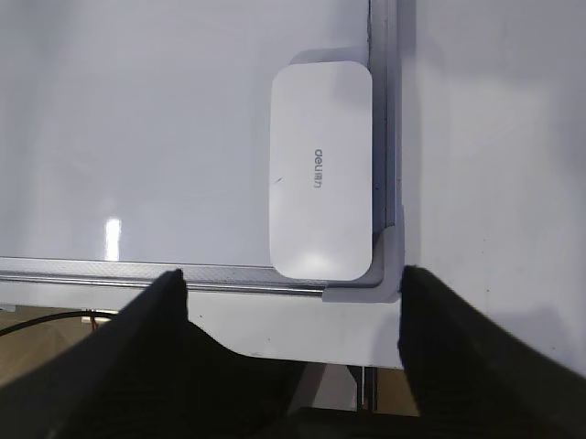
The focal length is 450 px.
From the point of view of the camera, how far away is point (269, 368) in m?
0.314

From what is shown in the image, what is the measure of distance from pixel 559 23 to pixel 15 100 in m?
0.393

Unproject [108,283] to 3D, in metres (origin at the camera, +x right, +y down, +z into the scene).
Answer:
(-0.136, 0.059, 0.328)

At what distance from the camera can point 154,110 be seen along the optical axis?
0.330m

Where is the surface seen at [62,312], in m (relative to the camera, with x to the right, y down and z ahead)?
(-0.176, 0.083, 0.344)

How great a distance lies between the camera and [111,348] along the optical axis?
80mm

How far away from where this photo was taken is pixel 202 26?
1.070ft

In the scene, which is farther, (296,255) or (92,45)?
(92,45)

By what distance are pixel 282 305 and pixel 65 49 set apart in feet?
0.836

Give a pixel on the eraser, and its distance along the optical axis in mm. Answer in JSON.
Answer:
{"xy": [320, 168], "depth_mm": 268}

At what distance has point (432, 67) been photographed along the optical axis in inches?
11.81

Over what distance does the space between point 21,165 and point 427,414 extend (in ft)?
1.156

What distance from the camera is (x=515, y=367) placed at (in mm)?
75

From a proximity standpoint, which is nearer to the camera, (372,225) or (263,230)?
(372,225)

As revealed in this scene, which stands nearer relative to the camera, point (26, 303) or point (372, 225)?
point (372, 225)

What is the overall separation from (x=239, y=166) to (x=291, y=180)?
0.058m

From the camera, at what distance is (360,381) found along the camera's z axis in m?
0.307

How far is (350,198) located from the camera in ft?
0.868
